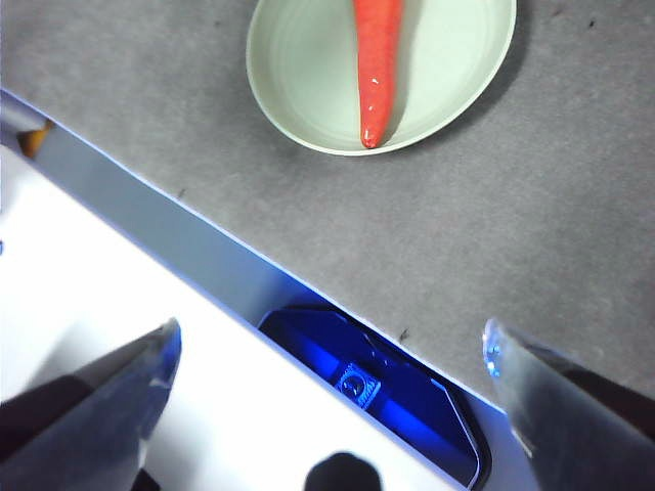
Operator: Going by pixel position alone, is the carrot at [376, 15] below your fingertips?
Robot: no
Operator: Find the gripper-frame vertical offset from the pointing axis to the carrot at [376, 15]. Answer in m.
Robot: 0.104 m up
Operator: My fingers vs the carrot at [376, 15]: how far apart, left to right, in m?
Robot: 0.029 m to the right
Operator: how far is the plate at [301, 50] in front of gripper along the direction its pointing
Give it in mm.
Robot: 299 mm
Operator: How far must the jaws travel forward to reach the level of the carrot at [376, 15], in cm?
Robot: 24.6 cm
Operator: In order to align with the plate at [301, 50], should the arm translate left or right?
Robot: left
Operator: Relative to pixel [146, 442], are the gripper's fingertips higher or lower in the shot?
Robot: higher
